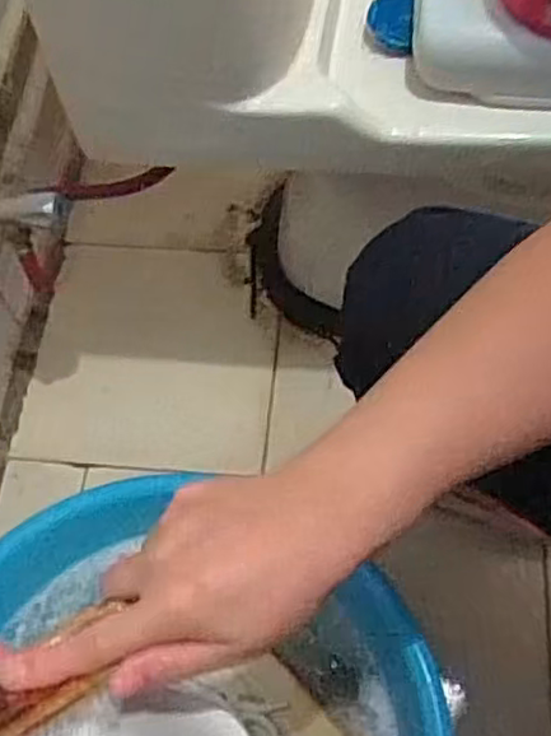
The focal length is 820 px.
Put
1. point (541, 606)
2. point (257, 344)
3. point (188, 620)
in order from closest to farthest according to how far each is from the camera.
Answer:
1. point (188, 620)
2. point (541, 606)
3. point (257, 344)

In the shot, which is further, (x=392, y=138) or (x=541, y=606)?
(x=541, y=606)

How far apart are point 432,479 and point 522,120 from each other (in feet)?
1.15

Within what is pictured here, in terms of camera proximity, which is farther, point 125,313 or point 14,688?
point 125,313

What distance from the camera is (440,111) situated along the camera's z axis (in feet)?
2.04

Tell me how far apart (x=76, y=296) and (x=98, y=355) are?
0.332 ft

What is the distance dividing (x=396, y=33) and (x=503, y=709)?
631mm

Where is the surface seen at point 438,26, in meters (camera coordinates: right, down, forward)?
(0.119, -0.251, 0.592)

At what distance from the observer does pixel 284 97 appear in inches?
23.79

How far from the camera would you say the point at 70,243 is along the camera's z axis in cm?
108.2

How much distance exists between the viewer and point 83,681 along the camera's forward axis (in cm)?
36.2

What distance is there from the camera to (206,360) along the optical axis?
3.315 feet

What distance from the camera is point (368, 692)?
2.440 feet

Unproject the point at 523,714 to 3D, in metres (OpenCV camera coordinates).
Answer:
(0.239, 0.333, 0.811)

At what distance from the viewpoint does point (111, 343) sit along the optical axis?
3.346 ft

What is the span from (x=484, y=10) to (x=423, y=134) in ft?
0.32

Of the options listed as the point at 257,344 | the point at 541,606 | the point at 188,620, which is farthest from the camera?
the point at 257,344

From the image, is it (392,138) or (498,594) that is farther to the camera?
(498,594)

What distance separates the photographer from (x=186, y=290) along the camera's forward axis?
1.05 m

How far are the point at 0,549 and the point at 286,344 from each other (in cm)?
41.0

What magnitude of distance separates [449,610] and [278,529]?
52.9 cm

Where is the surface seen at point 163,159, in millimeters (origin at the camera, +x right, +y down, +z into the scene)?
(-96, -178, 696)

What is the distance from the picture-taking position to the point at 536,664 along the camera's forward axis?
32.61 inches
